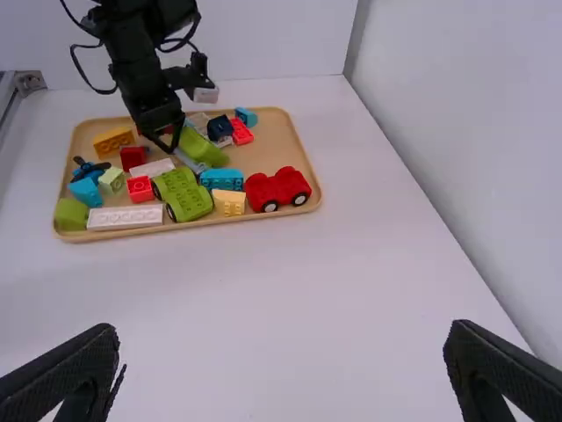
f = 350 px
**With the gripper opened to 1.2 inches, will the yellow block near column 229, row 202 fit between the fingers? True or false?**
false

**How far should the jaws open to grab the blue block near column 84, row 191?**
1.3 inches

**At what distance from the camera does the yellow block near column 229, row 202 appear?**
18.8 inches

